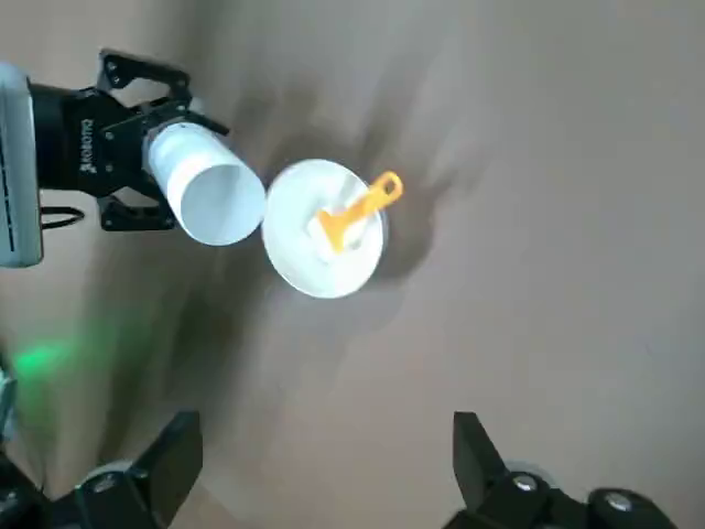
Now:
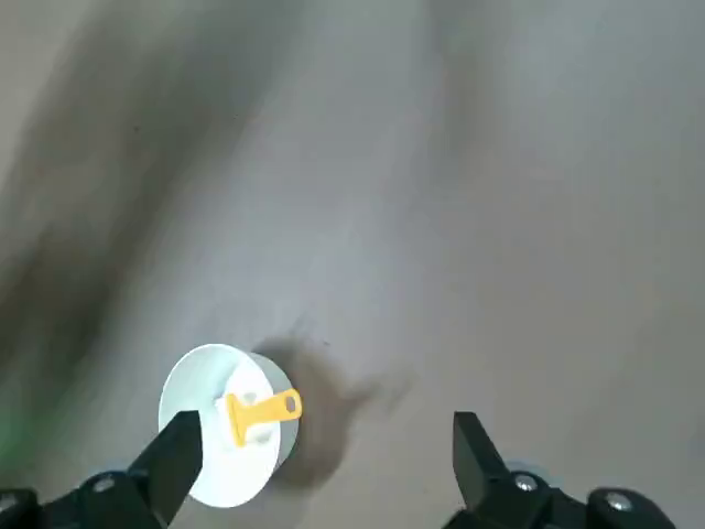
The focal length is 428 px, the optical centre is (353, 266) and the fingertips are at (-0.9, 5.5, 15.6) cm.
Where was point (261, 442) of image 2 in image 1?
[354, 248]
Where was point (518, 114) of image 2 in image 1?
out of view
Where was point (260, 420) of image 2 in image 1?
[356, 220]
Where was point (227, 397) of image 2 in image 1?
[319, 215]
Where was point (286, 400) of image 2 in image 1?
[383, 186]
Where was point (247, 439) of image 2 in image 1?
[343, 245]
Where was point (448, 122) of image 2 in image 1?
out of view
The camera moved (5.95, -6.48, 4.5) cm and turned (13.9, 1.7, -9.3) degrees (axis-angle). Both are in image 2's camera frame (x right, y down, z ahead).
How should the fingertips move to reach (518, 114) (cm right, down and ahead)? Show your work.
Same point in image 1: out of view, so can't triangulate
Estimated depth: about 29.5 cm
Right of the camera = (x - centre x) * depth / focal length = (518 - 353) * 29.5 / 428 = 11.4 cm
Down from the camera = (y - centre y) * depth / focal length = (114 - 266) * 29.5 / 428 = -10.5 cm
From the fingertips = (right, down, depth) - fingertips = (11.4, -10.5, 29.5) - (-0.9, 5.5, 15.6) = (12.3, -16.0, 13.9) cm
Between the fingers? no
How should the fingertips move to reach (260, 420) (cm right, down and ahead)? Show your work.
Same point in image 1: (356, 220)
Lens distortion: small
With the camera's turn undone = (356, 220) rotated by (-13.9, -1.7, 9.3) degrees = (342, 324)
Parallax in y = 324 - 420 = -96 px
Pixels from centre = 324 - 266 = 58 px
Depth = (focal length * move down - pixels from centre * move ahead) / parallax = (428 * (-6.48) - 58 * 4.5) / (-96) = (-2773.44 - 261) / (-96) = -3034.44 / (-96) = 31.6 cm
Right of the camera = (x - centre x) * depth / focal length = (260 - 353) * 31.6 / 428 = -6.9 cm
Down from the camera = (y - centre y) * depth / focal length = (420 - 266) * 31.6 / 428 = 11.4 cm
From the fingertips = (right, down, depth) - fingertips = (-6.9, 11.4, 31.6) - (-0.9, 5.5, 15.6) = (-6.0, 5.9, 16.0) cm
Between the fingers? no
